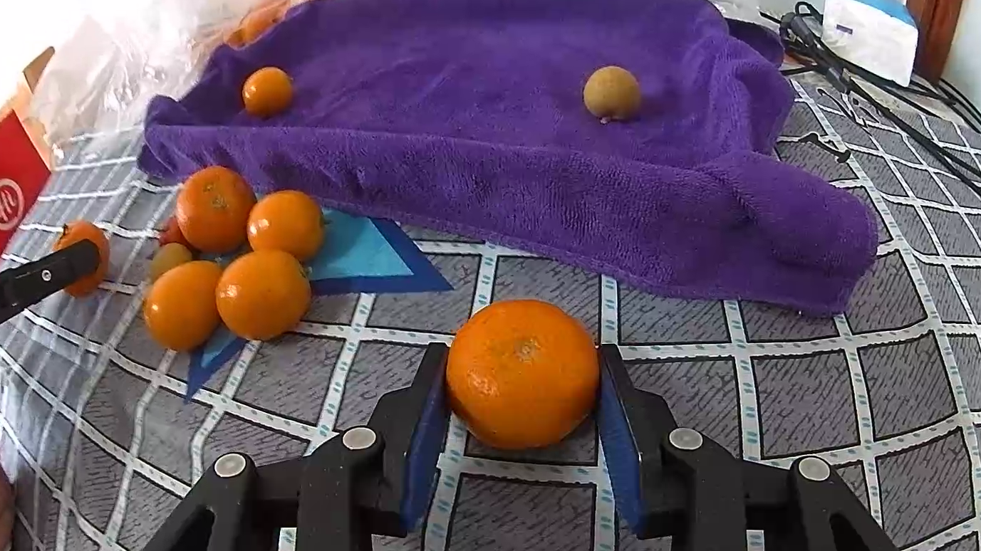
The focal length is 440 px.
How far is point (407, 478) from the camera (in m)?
0.067
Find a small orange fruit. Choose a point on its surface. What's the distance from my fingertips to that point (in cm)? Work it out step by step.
Where the fingertips would meet: at (525, 365), depth ≈ 12.9 cm
Small orange fruit: at (523, 371), depth ≈ 9.8 cm
Forward = object depth - fingertip depth = 9.8 - 12.9 = -3.1 cm
Right of the fingertips ≈ -0.1 cm
Down from the fingertips ≈ -0.7 cm
Total distance = √(forward² + right² + down²) = √((-3.1)² + (-0.1)² + (-0.7)²) = 3.2 cm
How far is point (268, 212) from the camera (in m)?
0.148
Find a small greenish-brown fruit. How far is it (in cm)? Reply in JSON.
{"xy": [610, 88], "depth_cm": 19.1}
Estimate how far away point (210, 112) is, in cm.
23.3
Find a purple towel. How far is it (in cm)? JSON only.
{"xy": [440, 111], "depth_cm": 22.1}
